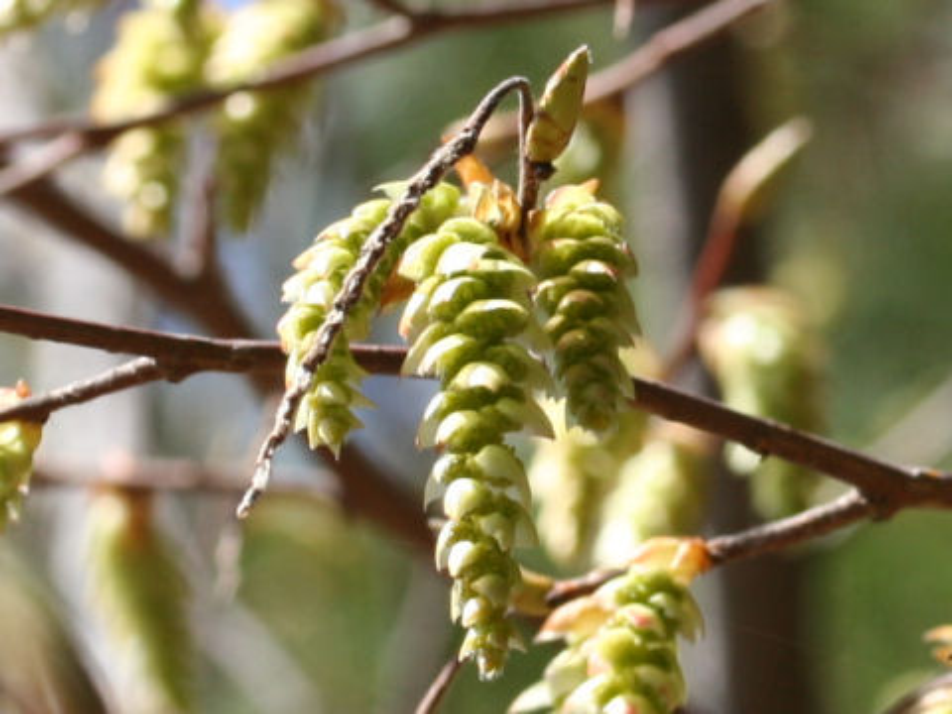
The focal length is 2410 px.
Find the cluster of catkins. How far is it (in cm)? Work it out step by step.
Position in the image: (482, 350)
Edge pixels: (465, 653), (578, 52)
Apparent size = sqrt((578 - 465)^2 + (653 - 52)^2) = 612 px
Real size: about 5.3 cm
Depth = focal length * real size / apparent size = 2410 * 5.3 / 612 = 20.9 cm
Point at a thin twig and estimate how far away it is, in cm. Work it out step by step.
Position in the image: (365, 272)
Edge pixels: (238, 514), (512, 78)
Apparent size = sqrt((512 - 238)^2 + (514 - 78)^2) = 515 px
Real size: about 4.4 cm
Depth = focal length * real size / apparent size = 2410 * 4.4 / 515 = 20.6 cm
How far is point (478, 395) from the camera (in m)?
0.202
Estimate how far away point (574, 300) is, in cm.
21.2
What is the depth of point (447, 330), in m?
0.207
